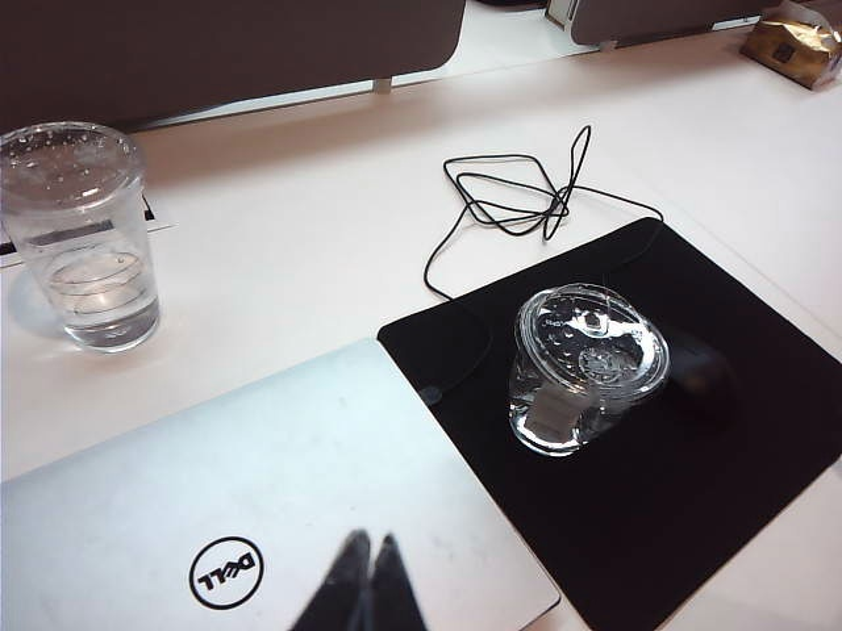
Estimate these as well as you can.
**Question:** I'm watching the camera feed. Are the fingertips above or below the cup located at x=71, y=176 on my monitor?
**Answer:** The fingertips appear below the cup located at x=71, y=176 in the image.

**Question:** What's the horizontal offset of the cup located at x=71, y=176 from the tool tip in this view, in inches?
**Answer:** Close to 8.2 in to the left.

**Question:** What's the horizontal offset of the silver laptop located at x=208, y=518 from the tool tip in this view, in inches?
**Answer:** Close to 5.0 in to the left.

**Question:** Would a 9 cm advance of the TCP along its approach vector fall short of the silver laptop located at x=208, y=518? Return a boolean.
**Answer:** True

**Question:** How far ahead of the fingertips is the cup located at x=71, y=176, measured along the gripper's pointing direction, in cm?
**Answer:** 28.8 cm forward.

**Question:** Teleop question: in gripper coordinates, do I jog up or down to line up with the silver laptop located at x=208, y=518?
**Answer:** Move the gripper down.

